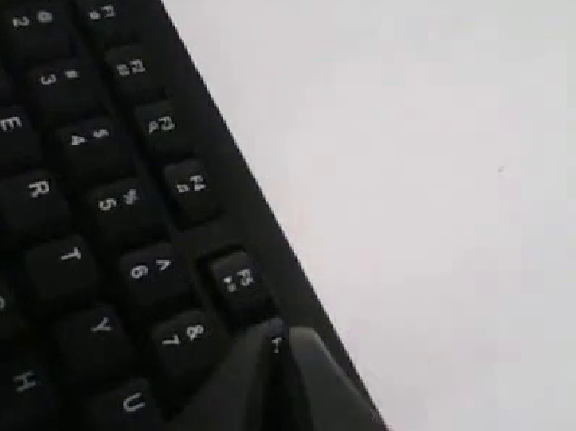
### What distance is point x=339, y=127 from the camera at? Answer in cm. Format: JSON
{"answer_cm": 24.3}

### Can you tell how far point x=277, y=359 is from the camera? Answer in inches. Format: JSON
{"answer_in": 4.0}

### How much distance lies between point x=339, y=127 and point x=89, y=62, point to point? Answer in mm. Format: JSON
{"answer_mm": 87}

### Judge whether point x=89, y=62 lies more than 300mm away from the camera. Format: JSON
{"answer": false}

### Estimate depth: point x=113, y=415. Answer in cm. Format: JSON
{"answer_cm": 15.7}

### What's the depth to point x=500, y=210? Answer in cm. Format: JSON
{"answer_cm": 25.3}

